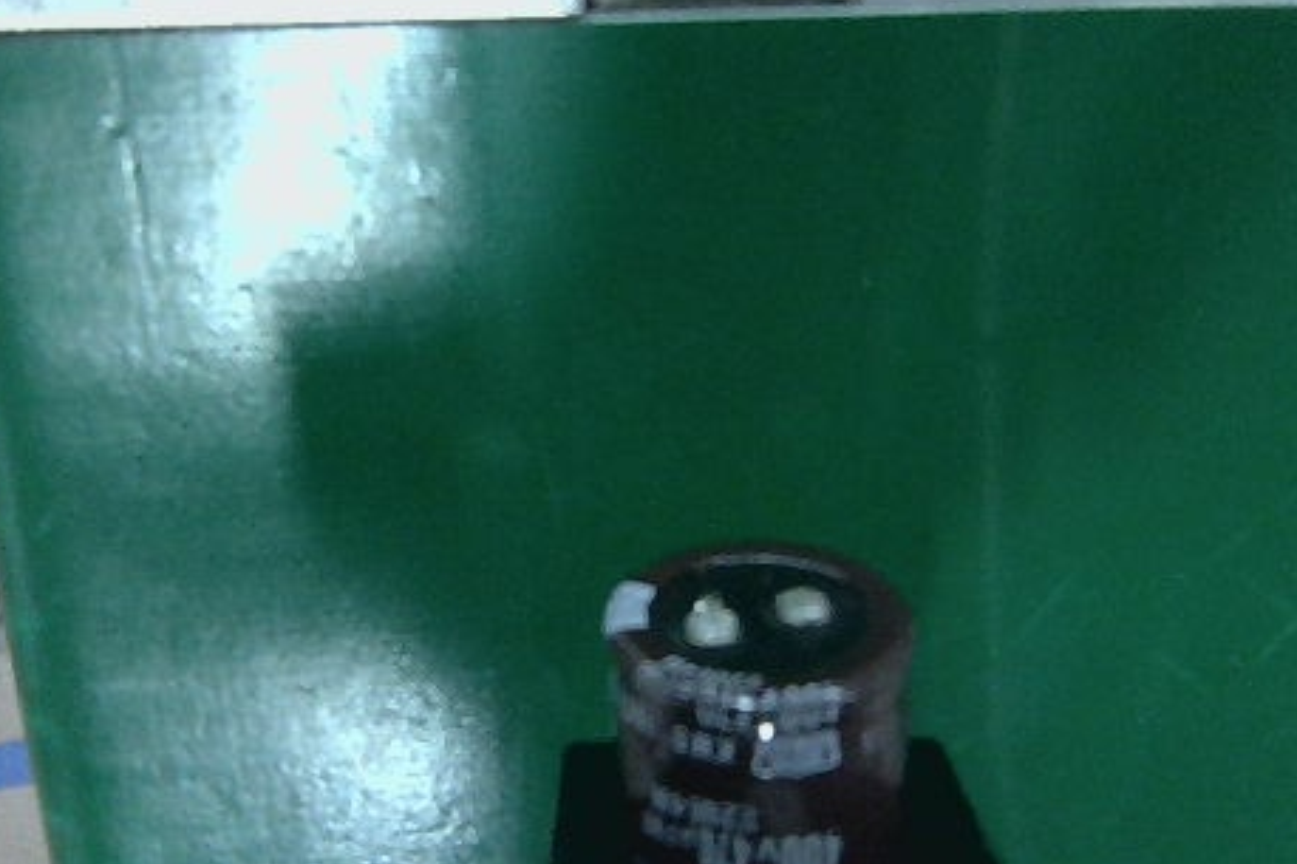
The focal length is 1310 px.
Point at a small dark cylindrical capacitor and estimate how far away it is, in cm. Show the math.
Position in the image: (763, 658)
Endpoints: (627, 786), (899, 786)
Size in the image = 899 - 627 = 272 px
Actual size ≈ 2.7 cm
Depth = focal length * actual size / size in the image = 1310 * 2.7 / 272 = 13.0 cm
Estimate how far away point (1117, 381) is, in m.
0.18
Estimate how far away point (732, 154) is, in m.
0.16
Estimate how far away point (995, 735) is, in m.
0.19
